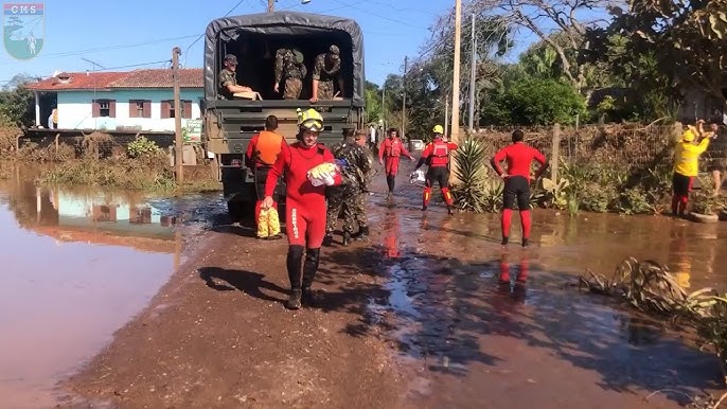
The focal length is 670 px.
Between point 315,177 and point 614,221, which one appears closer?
point 315,177

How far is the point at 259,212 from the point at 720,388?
22.1 feet

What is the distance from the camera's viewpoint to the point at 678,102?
5.04 meters

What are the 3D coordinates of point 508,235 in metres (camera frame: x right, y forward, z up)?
(2.07, 9.59, -0.45)

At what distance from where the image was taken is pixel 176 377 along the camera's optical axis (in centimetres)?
445

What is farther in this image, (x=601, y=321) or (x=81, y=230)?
(x=81, y=230)

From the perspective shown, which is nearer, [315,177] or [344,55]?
[315,177]

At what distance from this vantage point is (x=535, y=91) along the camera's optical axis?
71.2 feet

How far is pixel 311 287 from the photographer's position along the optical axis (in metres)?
6.79

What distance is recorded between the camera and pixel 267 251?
29.0 feet

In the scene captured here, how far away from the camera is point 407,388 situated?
443 centimetres

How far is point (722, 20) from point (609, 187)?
32.3 ft

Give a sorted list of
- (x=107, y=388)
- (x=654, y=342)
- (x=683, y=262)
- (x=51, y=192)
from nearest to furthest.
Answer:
(x=107, y=388), (x=654, y=342), (x=683, y=262), (x=51, y=192)

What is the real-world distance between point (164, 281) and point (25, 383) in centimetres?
315

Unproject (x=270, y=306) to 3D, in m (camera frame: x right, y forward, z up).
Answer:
(-0.86, 6.24, -0.95)

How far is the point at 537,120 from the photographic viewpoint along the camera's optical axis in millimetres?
21859

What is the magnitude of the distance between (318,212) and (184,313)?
4.90 feet

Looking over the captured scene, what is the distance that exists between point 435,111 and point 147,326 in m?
41.1

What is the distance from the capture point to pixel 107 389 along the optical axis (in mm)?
4320

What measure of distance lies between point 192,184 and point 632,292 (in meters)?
14.5

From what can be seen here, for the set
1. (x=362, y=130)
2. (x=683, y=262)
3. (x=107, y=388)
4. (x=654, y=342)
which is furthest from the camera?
(x=362, y=130)

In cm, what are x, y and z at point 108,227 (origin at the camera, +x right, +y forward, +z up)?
(-460, 1209, -41)

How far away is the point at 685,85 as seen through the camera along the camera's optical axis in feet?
15.1
